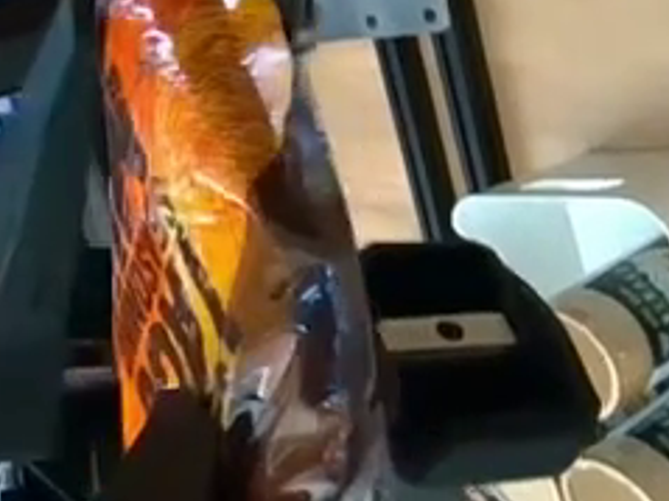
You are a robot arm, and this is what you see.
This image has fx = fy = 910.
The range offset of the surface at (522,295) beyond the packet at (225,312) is 129 mm.
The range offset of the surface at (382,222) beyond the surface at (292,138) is 634 mm.
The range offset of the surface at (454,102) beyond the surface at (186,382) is 486 mm.
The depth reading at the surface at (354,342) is 78 mm.
